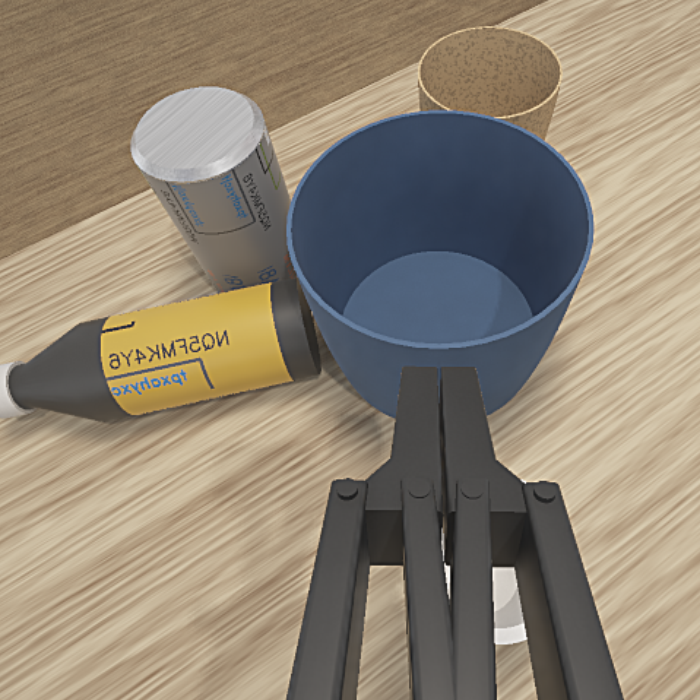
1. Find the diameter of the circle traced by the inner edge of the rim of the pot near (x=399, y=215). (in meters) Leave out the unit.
0.133
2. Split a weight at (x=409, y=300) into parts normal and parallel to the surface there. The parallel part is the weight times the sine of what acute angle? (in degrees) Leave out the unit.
0
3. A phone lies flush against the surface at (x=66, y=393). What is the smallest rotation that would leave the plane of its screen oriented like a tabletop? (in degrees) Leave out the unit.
54
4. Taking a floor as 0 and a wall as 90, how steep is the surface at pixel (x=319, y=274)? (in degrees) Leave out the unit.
87
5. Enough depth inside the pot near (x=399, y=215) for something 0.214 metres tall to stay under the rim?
nope
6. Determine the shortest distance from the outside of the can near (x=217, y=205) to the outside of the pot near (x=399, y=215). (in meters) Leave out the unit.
0.025
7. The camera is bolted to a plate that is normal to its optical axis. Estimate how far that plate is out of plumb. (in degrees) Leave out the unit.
62
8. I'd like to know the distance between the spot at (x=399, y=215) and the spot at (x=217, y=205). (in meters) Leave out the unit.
0.114
